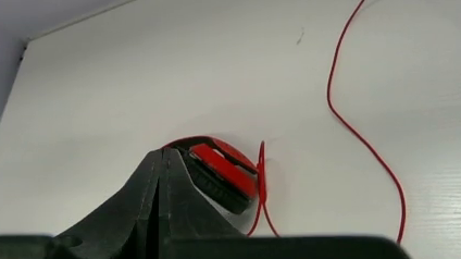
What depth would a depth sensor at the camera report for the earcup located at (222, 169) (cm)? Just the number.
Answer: 42.7
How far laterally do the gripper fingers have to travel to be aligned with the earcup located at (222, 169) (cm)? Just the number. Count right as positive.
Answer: +4.8
